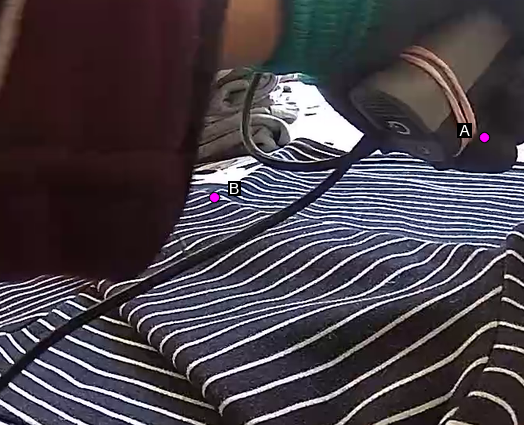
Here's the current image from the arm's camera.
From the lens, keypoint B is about 42.3 cm away.
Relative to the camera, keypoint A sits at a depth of 20.5 cm.
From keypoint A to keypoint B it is 24.8 cm.
